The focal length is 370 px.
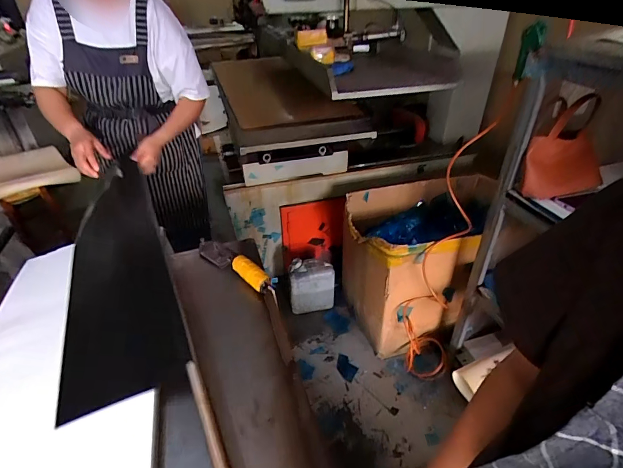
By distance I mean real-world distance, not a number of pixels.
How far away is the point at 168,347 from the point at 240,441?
0.324m

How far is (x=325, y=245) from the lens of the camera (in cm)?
197.1

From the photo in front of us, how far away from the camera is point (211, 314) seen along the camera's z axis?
760 millimetres

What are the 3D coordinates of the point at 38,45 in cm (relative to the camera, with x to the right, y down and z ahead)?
(-77.6, -53.7, 105.7)

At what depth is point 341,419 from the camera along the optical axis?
1.329m

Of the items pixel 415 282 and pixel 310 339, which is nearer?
pixel 415 282

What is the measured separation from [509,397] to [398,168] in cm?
159.1

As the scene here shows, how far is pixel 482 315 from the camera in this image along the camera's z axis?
4.573 ft

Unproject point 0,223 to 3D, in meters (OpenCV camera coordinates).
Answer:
(-1.594, -0.052, 1.902)

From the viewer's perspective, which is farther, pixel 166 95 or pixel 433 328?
pixel 433 328

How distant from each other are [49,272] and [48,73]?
704 millimetres

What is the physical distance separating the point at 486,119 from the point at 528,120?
1.650m

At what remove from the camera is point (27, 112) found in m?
2.218

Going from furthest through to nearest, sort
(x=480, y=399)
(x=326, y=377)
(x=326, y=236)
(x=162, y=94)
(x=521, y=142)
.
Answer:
(x=326, y=236)
(x=326, y=377)
(x=162, y=94)
(x=521, y=142)
(x=480, y=399)

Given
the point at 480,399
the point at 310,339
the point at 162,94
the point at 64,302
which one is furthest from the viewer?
the point at 310,339

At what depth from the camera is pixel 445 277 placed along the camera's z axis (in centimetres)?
137.6

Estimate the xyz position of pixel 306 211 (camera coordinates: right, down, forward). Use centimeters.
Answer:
(-2.4, -11.1, 181.8)

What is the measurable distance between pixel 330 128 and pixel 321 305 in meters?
0.817

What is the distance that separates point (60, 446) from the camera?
50.0 cm

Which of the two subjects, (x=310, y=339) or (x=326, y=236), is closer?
(x=310, y=339)

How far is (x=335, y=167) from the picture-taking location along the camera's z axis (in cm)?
175.3

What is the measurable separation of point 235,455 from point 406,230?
1314 mm

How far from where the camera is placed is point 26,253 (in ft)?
6.477
